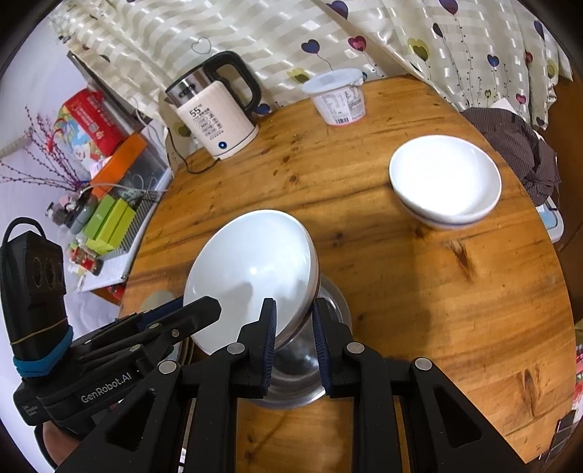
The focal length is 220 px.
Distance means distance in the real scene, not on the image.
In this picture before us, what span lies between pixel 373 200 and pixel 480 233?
135 millimetres

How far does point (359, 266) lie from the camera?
0.221m

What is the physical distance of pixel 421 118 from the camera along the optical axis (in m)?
0.293

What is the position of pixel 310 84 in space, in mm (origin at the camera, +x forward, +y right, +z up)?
(336, 37, 302)

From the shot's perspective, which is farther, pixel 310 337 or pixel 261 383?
pixel 310 337

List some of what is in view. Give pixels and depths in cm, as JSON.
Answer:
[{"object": "stainless steel bowl", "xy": [310, 378], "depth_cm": 17.4}]

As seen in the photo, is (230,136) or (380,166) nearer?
(380,166)

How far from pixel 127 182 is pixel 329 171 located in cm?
69.6

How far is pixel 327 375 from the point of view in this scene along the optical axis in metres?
0.071

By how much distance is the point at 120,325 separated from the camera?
0.134m

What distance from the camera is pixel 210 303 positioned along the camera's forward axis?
0.142 meters

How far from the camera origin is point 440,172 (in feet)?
0.622

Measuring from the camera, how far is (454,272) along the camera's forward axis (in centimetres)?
16.9

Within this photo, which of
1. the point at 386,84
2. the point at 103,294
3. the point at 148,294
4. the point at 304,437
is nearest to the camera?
the point at 304,437

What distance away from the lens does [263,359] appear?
2.98 inches

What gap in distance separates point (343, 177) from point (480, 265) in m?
0.210

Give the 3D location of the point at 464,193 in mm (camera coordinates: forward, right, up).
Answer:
(177, 180, 56)

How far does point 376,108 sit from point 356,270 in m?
0.348
